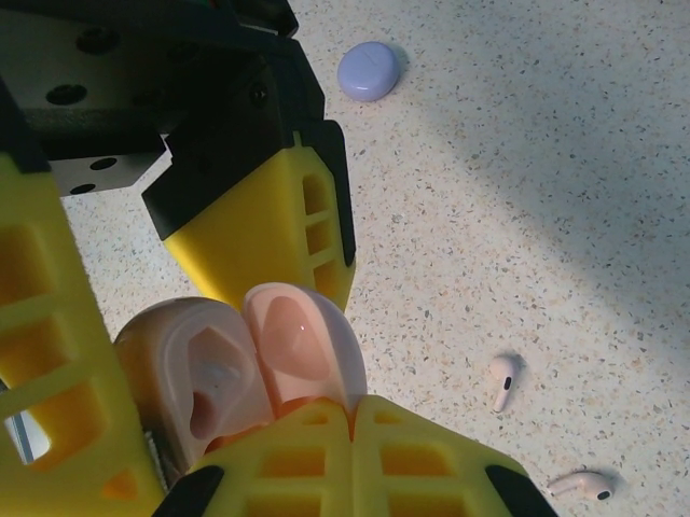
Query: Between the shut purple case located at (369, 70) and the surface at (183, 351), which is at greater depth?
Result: The shut purple case located at (369, 70).
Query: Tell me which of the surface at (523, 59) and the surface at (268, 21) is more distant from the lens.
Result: The surface at (523, 59).
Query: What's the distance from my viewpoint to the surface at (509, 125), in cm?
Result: 30.0 centimetres.
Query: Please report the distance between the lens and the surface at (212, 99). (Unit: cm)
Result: 10.7 centimetres.
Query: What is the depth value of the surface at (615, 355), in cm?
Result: 24.4 centimetres.
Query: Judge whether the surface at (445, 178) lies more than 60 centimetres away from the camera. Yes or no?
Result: No.
